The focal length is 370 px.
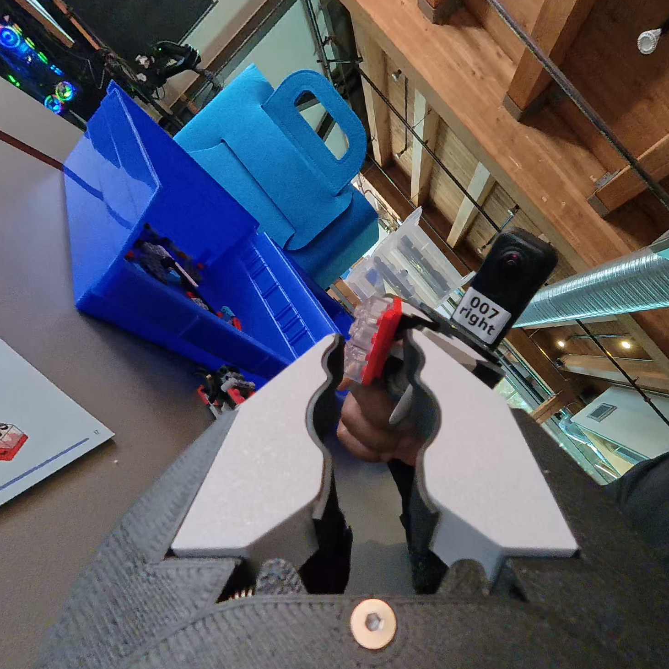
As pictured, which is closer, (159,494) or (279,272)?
(159,494)

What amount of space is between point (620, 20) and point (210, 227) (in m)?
3.465

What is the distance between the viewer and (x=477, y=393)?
95 millimetres

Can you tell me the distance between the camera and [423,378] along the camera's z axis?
0.336 ft

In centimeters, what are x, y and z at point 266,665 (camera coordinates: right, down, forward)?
(-0.8, 4.2, 4.3)

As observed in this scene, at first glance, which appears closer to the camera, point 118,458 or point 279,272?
point 118,458

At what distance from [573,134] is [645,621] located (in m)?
4.531

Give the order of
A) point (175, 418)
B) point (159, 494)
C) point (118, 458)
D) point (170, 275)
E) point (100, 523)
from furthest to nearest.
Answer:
point (170, 275) > point (175, 418) > point (118, 458) > point (100, 523) > point (159, 494)

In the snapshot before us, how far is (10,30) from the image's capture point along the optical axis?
2.779 meters

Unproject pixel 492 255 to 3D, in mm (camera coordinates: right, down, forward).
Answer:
(117, -56, 268)

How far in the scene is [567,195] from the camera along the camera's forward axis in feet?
11.494

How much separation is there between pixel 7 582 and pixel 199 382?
198 millimetres

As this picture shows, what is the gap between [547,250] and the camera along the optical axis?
0.244 meters

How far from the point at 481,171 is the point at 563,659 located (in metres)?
5.583

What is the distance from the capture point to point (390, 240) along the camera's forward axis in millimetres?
1811

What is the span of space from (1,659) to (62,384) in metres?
0.129

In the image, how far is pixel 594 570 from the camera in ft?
0.170

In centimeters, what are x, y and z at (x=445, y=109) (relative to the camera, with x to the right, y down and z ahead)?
(113.6, -221.4, 387.0)

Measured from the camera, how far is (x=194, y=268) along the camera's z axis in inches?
20.21

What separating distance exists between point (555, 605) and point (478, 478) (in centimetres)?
2.5

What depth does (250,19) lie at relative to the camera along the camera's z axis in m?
4.762

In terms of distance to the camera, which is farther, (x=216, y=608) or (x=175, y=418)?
(x=175, y=418)

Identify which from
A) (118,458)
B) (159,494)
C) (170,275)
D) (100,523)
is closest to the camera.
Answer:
(159,494)
